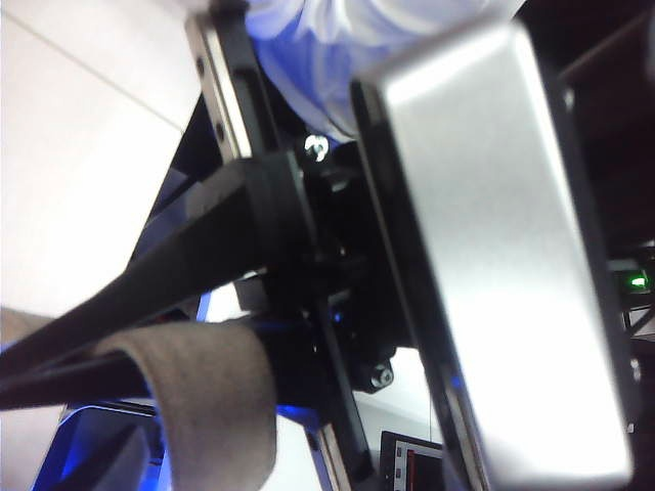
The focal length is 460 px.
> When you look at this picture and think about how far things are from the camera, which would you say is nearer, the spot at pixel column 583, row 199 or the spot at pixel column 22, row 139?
The spot at pixel column 583, row 199.
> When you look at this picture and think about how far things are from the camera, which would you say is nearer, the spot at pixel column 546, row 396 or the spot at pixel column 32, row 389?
The spot at pixel column 546, row 396.
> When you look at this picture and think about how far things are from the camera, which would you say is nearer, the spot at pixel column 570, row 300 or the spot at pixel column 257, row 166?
The spot at pixel column 570, row 300.
